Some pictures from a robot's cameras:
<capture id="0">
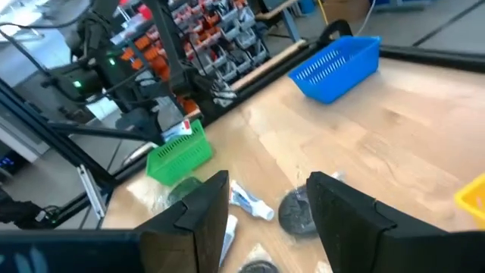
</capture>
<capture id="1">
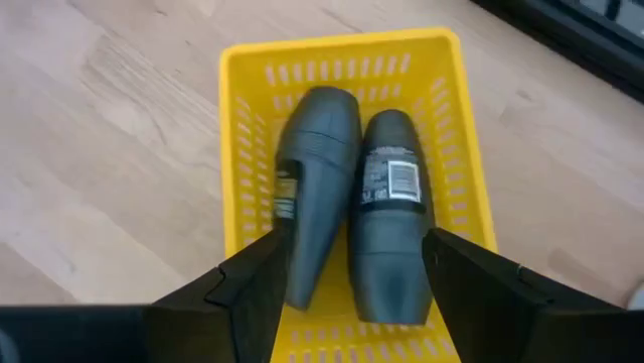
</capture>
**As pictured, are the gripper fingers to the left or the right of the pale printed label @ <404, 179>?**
left

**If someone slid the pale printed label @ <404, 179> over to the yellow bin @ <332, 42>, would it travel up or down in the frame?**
up

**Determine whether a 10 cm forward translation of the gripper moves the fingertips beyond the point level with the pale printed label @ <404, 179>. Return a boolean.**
True

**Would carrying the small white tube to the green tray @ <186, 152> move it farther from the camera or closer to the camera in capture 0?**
farther

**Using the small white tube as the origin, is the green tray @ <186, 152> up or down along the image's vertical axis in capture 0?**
up

